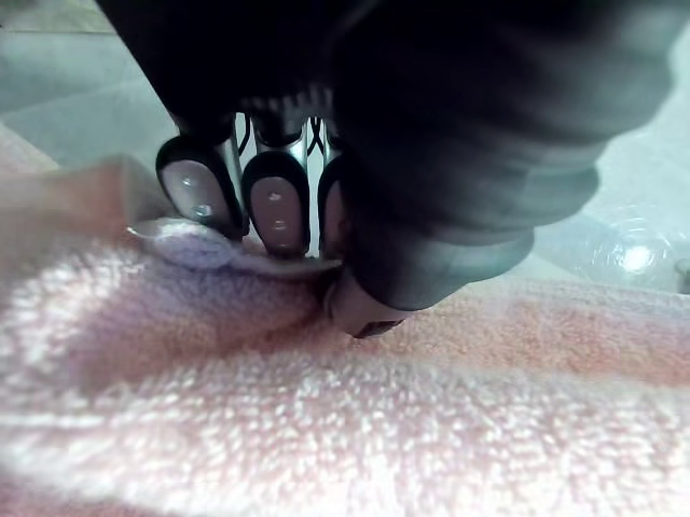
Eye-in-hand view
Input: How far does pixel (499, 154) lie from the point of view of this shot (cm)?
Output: 5 cm
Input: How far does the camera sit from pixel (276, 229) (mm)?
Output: 91 mm
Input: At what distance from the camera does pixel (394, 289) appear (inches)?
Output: 3 in
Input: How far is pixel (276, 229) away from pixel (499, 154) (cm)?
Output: 6 cm
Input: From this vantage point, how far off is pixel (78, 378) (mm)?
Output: 104 mm
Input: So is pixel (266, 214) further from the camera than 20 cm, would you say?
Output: no
